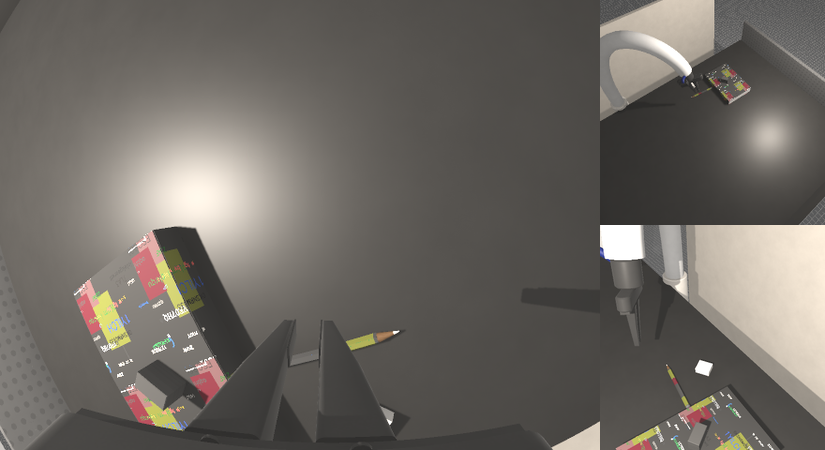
depth reading for the pencil at 351,343: 0.27 m
the book at 160,325 depth from viewpoint: 0.30 m
the block at 159,385 camera distance: 0.28 m
the spot at pixel 282,180 range from camera: 0.29 m
larger camera distance the spot at pixel 294,23 or the spot at pixel 20,329: The spot at pixel 20,329
sensor-to-spot at pixel 321,113 distance: 0.27 m
the spot at pixel 436,269 depth: 0.25 m
camera-to-spot at pixel 20,354 distance: 0.45 m
